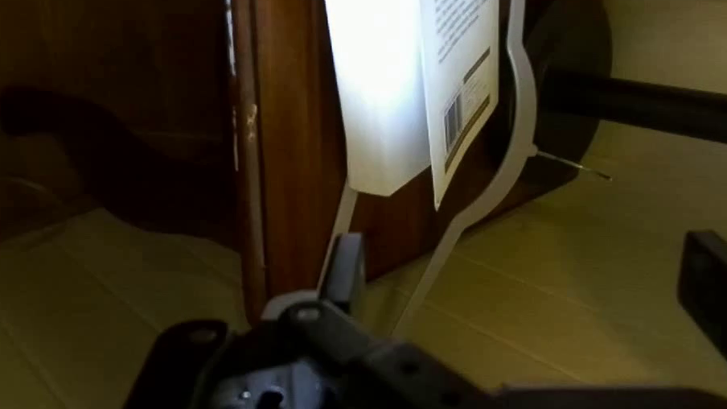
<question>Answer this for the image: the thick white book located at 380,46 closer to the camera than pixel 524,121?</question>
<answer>Yes.</answer>
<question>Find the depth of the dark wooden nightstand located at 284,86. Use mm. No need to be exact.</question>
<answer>295</answer>
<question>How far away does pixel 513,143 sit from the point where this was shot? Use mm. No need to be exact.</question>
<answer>403</answer>
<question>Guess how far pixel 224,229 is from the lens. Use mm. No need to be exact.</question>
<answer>401</answer>
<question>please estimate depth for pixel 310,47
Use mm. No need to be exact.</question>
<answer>298</answer>
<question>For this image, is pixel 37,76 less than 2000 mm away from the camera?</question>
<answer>Yes.</answer>
